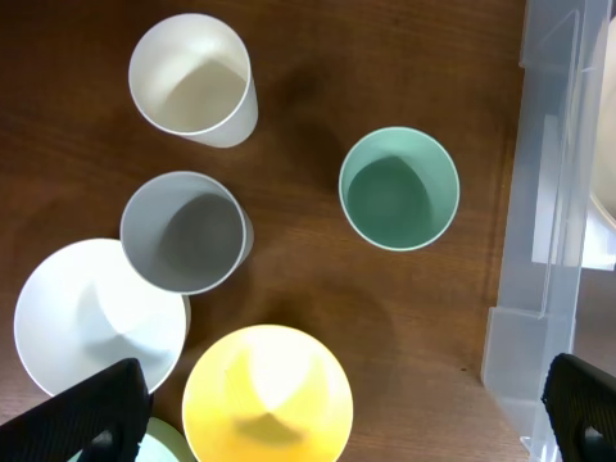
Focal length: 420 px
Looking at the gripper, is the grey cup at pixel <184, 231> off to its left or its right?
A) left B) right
A

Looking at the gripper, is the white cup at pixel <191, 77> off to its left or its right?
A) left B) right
A

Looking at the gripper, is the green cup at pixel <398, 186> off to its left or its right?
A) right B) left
A

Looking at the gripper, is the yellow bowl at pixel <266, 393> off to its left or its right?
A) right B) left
B

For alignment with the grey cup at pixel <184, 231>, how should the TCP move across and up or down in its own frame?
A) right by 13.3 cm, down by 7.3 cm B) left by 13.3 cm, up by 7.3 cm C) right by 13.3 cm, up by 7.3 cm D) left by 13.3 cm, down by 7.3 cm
D

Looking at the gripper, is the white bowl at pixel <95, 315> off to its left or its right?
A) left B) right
A

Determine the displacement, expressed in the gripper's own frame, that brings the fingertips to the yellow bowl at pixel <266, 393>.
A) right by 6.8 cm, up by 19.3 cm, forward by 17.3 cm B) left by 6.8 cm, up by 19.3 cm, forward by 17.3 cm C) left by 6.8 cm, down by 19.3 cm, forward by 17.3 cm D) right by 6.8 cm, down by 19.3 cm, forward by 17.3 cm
C

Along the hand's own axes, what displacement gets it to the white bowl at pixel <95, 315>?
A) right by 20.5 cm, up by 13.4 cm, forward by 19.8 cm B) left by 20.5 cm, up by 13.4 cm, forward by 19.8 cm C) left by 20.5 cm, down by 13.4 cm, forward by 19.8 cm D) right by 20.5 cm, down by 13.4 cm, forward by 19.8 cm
C

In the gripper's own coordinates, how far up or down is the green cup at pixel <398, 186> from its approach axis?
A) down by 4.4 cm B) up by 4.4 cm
A

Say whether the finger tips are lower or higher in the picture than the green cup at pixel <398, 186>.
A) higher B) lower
B

